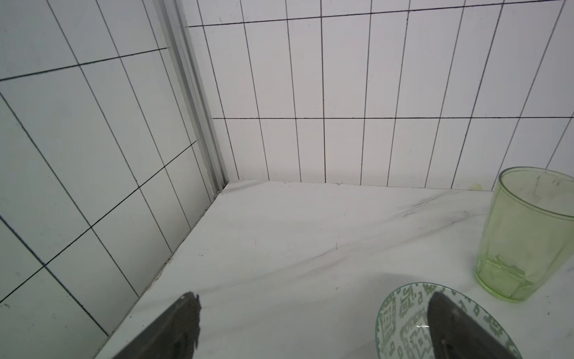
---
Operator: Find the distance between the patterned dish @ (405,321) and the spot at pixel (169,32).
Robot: It's about 0.514 metres.
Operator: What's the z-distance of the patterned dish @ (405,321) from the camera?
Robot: That's 0.227 metres.
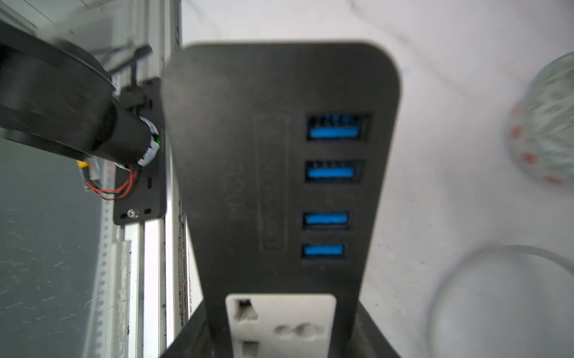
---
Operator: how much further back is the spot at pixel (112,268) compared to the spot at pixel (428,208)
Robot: Just about 0.039 metres.
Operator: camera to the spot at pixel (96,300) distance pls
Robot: About 0.240 metres from the camera.
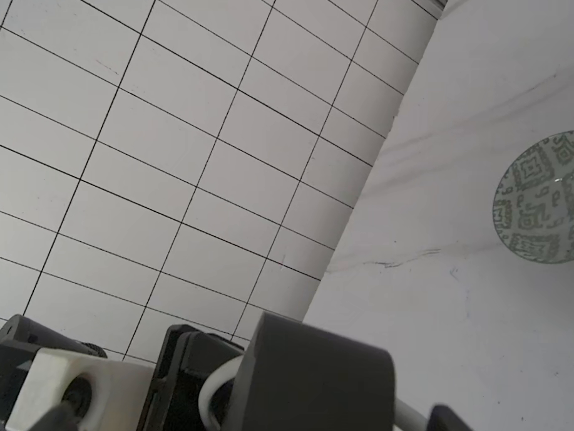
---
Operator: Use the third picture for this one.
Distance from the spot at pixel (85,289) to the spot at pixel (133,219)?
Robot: The distance is about 0.126 metres.
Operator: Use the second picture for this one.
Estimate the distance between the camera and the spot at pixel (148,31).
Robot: 0.331 metres.
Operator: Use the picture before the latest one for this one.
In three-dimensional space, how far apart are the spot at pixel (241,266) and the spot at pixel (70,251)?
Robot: ~0.337 metres
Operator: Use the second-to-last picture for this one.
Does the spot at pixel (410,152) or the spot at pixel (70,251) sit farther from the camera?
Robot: The spot at pixel (70,251).
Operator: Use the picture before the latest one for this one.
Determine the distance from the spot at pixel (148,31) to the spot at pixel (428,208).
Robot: The distance is about 0.468 metres.
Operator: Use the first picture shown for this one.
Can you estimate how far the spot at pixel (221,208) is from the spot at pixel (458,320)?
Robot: My estimate is 0.400 metres.
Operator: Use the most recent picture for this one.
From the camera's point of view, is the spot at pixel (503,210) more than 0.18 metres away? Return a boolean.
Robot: True
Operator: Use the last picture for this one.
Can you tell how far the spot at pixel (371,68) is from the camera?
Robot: It's 0.739 metres away.
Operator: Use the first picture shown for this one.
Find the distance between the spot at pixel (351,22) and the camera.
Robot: Somewhere near 0.354 metres.
